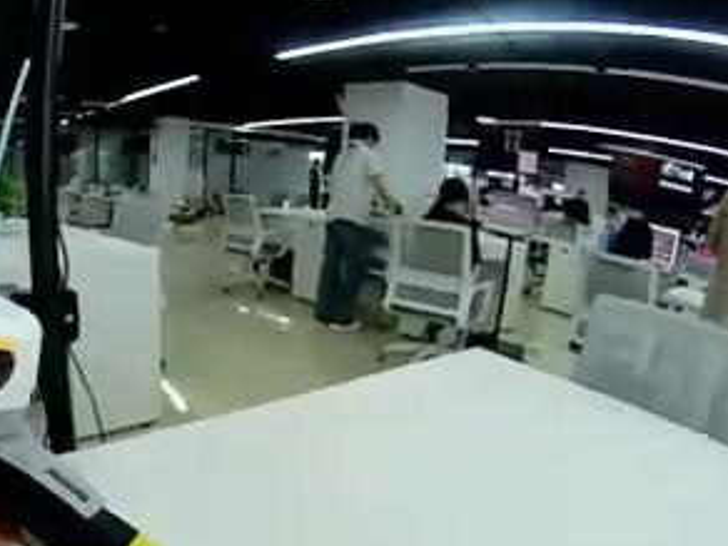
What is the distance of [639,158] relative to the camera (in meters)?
2.932

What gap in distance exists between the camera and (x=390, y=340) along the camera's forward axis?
3.716 meters

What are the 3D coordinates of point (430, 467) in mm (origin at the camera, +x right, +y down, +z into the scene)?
(77, 205, 539)

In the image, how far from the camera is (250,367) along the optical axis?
293.1 centimetres

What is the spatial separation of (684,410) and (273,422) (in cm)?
77.0

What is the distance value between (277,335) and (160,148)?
282.5 centimetres

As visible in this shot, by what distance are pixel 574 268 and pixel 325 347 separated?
3.126m

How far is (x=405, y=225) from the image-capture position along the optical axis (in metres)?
3.001

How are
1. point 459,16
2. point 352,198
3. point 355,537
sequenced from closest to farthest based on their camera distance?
1. point 355,537
2. point 352,198
3. point 459,16

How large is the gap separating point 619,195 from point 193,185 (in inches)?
162.89

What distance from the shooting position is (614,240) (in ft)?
8.694

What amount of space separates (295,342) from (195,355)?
719mm

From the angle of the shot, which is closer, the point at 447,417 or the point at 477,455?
the point at 477,455

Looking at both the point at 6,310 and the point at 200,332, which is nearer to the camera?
the point at 6,310

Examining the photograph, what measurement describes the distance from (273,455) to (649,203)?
3088 mm

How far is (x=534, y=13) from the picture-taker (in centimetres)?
393.7

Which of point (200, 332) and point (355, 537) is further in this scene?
point (200, 332)

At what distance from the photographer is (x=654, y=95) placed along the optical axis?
16.614ft

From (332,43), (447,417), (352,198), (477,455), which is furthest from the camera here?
(332,43)

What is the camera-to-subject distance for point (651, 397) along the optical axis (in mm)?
885

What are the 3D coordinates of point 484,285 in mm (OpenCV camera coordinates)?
(723, 55, 3093)

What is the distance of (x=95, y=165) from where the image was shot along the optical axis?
196.04 inches

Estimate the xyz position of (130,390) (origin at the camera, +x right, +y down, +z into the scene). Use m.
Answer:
(-0.930, 0.456, 1.921)
